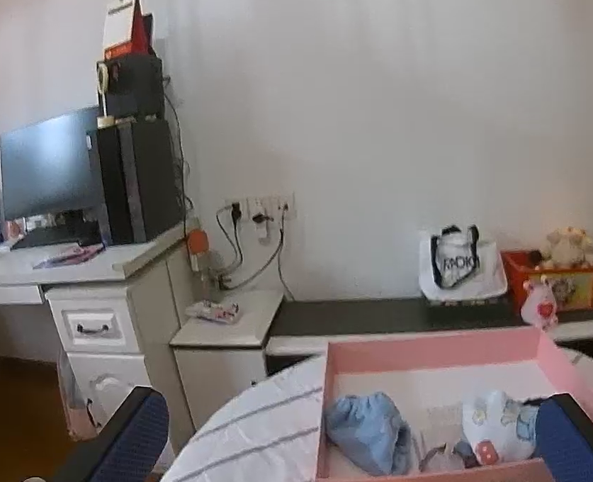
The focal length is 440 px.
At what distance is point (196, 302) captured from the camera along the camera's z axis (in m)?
1.735

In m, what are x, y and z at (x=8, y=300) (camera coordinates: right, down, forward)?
(-1.066, 0.192, 1.389)

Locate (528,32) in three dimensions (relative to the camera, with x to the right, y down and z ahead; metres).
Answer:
(0.834, -0.802, 1.381)

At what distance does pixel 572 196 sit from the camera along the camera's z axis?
1.504m

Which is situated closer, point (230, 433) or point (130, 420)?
point (130, 420)

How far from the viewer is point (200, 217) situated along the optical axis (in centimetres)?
179.0

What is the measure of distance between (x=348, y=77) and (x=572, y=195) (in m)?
0.975

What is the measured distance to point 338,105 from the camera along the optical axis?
5.211ft

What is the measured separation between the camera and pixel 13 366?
7.662 feet

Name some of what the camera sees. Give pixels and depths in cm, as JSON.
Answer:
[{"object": "low dark bench", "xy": [419, 315], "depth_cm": 154.0}, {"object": "pink box", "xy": [405, 353], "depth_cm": 60.6}, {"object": "orange toy box", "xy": [557, 280], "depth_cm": 137.7}, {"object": "striped cloth", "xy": [276, 481], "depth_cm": 42.0}, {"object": "white desk", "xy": [15, 268], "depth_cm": 144.6}, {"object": "white bag", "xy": [455, 261], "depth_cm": 150.9}]

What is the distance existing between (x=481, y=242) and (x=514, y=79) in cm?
62.9

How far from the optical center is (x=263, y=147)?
5.495 ft

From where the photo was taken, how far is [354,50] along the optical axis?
5.010 ft

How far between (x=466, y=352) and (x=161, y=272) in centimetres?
113.6

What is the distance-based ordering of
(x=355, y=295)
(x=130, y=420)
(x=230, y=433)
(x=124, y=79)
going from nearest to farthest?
(x=130, y=420), (x=230, y=433), (x=124, y=79), (x=355, y=295)

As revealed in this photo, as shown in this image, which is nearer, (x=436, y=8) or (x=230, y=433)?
(x=230, y=433)

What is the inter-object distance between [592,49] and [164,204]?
5.730 ft

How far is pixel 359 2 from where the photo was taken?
1.477m
